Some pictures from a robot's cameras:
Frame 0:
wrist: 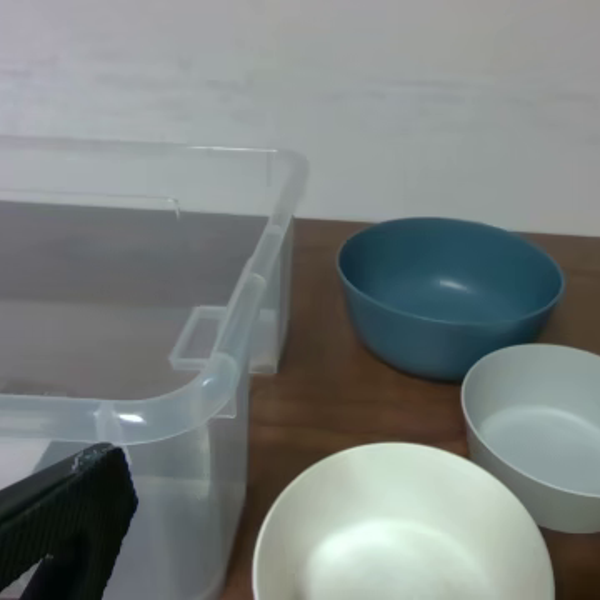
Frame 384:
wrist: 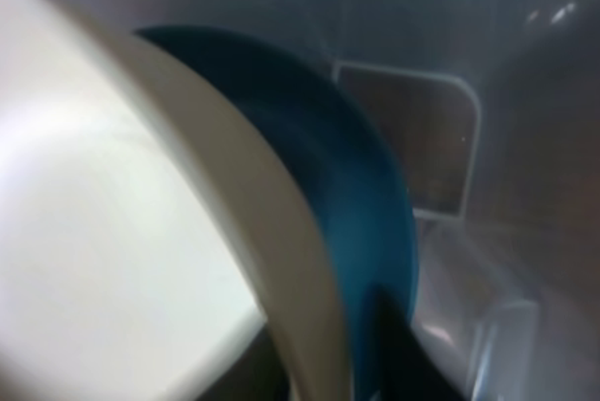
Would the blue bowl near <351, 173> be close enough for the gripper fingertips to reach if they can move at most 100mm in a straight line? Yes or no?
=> yes
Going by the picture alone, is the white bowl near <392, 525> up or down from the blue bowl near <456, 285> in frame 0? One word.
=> down
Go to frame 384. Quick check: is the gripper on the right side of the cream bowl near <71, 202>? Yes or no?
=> yes
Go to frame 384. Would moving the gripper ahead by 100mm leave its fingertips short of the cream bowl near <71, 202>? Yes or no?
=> no
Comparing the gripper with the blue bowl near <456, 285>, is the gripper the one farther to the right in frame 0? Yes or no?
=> no
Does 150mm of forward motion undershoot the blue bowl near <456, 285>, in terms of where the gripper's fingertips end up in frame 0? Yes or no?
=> yes
